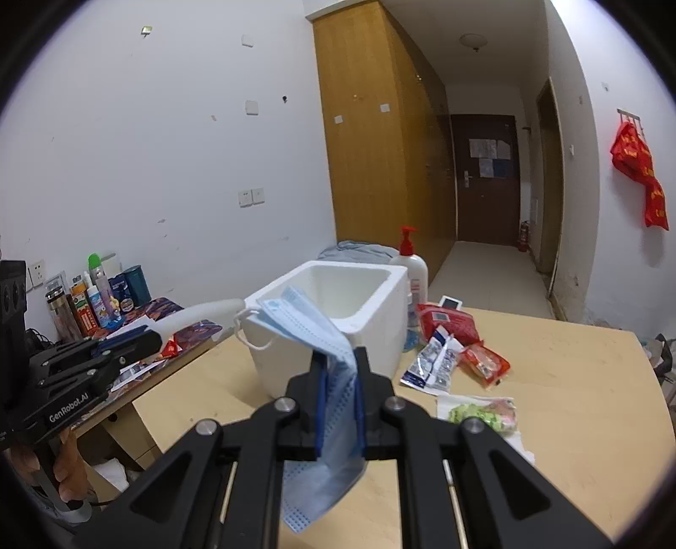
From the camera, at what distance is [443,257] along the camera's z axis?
9.585ft

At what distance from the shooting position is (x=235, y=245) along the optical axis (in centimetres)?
124.2

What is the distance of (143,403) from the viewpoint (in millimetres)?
338

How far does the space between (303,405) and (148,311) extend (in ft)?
3.000

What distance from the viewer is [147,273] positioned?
33.79 inches

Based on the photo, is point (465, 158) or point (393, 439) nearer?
point (393, 439)

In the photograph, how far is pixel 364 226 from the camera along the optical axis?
6.068 feet

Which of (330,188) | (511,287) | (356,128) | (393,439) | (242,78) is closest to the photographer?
(393,439)

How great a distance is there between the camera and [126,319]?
26.05 inches

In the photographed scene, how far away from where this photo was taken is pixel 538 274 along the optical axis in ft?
7.714

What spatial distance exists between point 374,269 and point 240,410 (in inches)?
11.62

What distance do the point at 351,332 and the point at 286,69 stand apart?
1817 millimetres

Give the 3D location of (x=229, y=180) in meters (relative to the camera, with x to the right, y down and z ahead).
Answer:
(-0.546, -0.536, 1.132)

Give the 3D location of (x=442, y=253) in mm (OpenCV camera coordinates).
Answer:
(1184, -387, 2787)

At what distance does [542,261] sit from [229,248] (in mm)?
3062

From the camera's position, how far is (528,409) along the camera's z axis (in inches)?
10.27

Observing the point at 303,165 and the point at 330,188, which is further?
the point at 330,188
